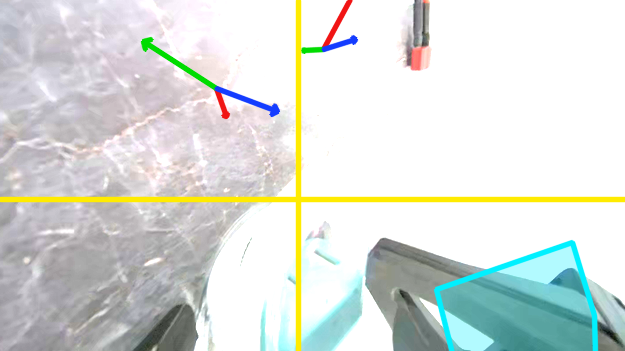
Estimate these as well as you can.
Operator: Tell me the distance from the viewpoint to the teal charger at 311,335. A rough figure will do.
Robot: About 4 inches
